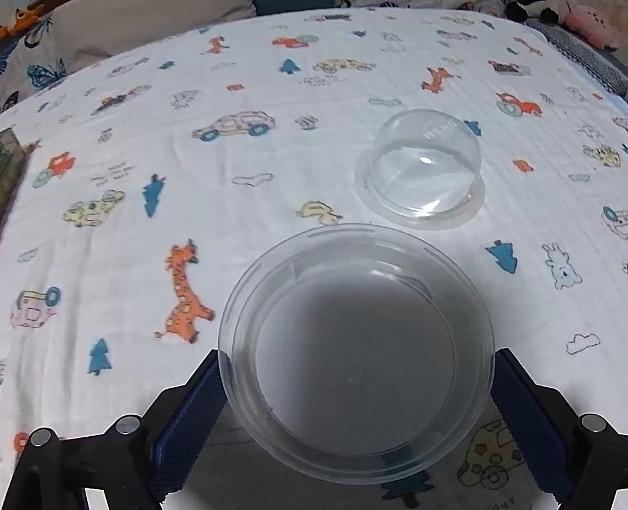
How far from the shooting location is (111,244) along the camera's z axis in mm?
167

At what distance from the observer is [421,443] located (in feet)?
0.351

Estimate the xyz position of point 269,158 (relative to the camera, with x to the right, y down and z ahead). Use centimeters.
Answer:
(-2.6, -5.5, 19.3)

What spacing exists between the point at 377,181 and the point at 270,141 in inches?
2.87

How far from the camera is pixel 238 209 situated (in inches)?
6.76

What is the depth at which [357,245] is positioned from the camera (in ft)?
0.479

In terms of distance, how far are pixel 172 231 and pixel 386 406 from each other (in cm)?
12.9

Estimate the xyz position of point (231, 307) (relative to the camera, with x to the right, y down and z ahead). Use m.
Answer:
(-0.033, 0.021, 0.136)

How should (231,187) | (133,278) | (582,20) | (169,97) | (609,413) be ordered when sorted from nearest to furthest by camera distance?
(609,413) < (133,278) < (231,187) < (169,97) < (582,20)

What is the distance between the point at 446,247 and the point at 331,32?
28.2 cm

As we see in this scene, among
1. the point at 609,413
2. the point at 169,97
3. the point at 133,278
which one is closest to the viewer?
the point at 609,413

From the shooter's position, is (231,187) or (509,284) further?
(231,187)

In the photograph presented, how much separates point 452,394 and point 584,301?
87 millimetres

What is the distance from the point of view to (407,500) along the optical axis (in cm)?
9.5

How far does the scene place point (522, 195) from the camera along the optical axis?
170 millimetres

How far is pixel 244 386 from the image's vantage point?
0.119m

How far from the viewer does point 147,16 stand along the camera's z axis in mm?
696

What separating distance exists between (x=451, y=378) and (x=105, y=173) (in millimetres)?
235

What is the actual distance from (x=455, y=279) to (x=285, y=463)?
9.8 centimetres

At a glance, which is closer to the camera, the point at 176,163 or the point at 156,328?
the point at 156,328

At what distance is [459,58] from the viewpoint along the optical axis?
275 mm

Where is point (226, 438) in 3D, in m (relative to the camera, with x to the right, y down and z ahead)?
(-0.034, 0.066, 0.112)
